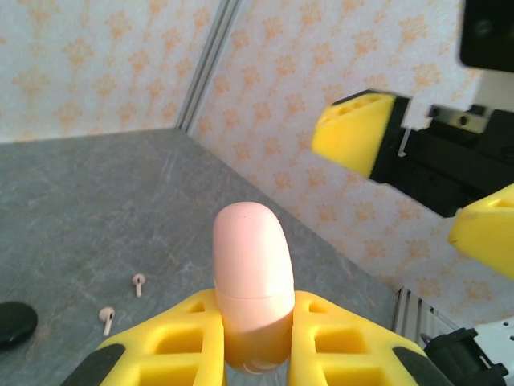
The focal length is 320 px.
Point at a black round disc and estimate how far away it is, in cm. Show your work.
Pixel: (18, 317)
Endpoints: (18, 302), (18, 342)
Apparent size = 342 - 302 = 40 px
Actual size ≈ 4.0 cm
Depth = focal length · actual size / apparent size = 320 · 4.0 / 40 = 32.0 cm
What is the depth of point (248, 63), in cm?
80.3
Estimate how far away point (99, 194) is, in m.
0.535
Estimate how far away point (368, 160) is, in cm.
21.4
